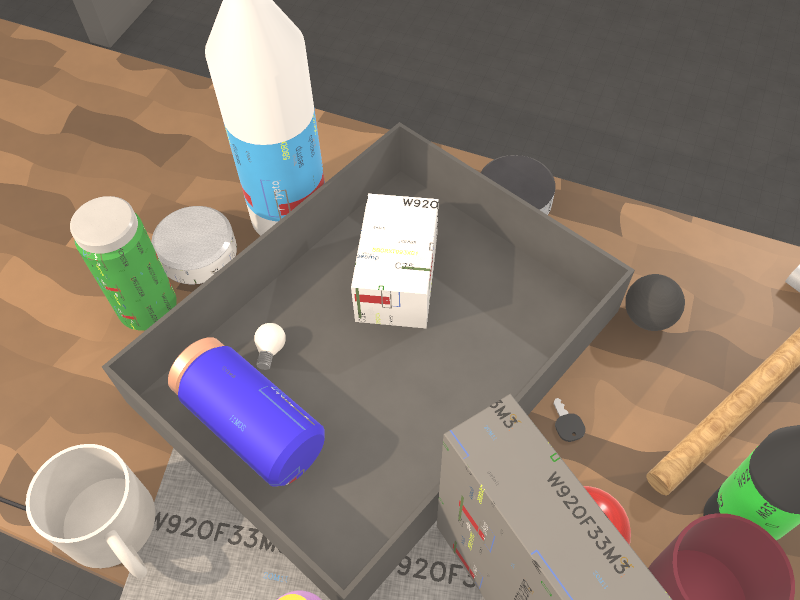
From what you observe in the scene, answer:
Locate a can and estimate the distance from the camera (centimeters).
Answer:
(194, 244), 83.1 centimeters

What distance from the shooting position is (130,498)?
64.8 cm

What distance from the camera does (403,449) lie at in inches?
29.02

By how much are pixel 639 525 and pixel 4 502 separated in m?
0.569

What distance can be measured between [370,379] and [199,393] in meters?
0.166

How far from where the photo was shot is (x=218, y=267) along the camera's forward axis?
32.90 inches

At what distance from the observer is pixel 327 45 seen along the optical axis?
2021mm

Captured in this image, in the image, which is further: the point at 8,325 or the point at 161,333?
the point at 8,325

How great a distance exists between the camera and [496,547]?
21.58 inches

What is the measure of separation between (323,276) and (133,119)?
1.135ft

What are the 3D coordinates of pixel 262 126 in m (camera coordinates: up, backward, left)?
(0.158, -0.723, 0.125)

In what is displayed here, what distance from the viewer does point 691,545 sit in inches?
26.44

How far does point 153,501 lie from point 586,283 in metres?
0.470

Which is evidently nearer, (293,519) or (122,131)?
(293,519)

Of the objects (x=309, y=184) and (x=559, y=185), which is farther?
(x=559, y=185)

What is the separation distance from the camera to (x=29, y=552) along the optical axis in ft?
4.390

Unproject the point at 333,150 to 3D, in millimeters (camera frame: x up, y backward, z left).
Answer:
(179, -948, 79)

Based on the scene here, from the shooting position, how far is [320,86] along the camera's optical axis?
6.364 feet
